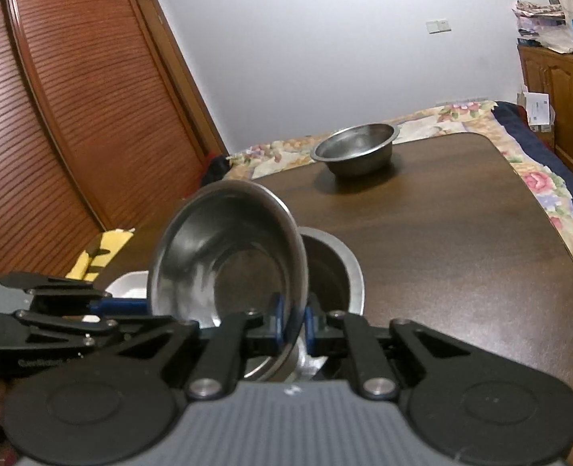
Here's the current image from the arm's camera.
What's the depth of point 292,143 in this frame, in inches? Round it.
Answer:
58 in
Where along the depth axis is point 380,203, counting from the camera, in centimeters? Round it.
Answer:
30 cm
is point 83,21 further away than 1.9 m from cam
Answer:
no
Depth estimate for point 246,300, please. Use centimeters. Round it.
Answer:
18 cm
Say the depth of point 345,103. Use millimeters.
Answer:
1930 mm
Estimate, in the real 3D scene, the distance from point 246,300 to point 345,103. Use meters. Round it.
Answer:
2.04 m
